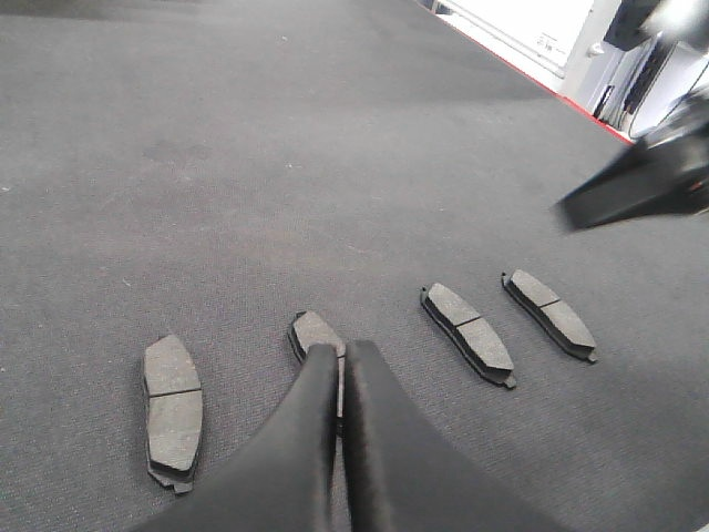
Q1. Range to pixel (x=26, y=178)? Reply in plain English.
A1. The camera sees pixel (x=26, y=178) at a depth of 50.2 cm.

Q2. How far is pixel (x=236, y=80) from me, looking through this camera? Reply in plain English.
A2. The camera's distance to pixel (x=236, y=80) comes out to 76.3 cm.

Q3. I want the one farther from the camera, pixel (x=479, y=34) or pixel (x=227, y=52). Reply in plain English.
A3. Depth comparison of pixel (x=479, y=34) and pixel (x=227, y=52): the farther is pixel (x=479, y=34).

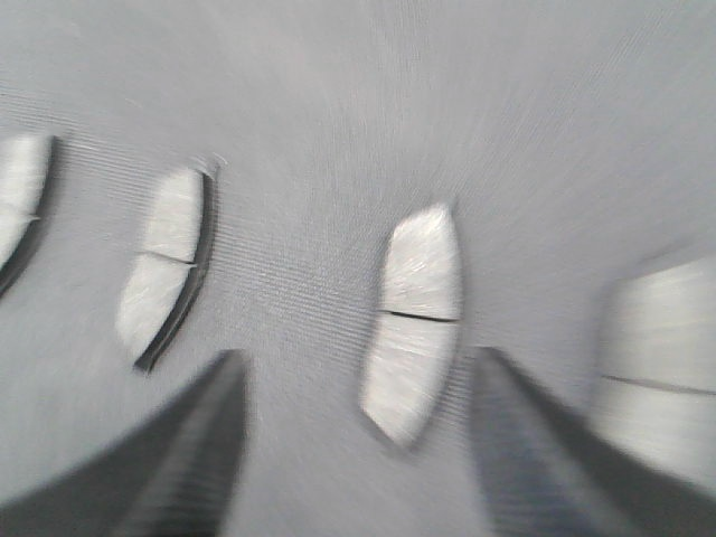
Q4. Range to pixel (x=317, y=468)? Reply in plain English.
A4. The camera sees pixel (x=317, y=468) at a depth of 26.3 cm.

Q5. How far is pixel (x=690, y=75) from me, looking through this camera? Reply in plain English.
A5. The camera's distance to pixel (x=690, y=75) comes out to 25.0 cm.

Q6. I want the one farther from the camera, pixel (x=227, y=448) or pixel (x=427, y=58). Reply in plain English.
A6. Depth comparison of pixel (x=227, y=448) and pixel (x=427, y=58): the farther is pixel (x=427, y=58).

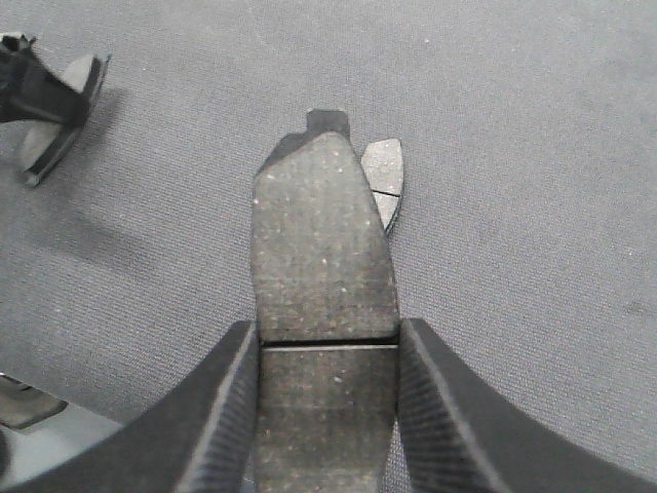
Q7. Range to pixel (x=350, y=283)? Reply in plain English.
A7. The camera sees pixel (x=350, y=283) at a depth of 11.3 cm.

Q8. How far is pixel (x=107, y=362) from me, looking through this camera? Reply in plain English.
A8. The camera's distance to pixel (x=107, y=362) comes out to 31.2 cm.

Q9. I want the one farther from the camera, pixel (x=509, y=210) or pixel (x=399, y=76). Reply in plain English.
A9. Depth comparison of pixel (x=509, y=210) and pixel (x=399, y=76): the farther is pixel (x=399, y=76).

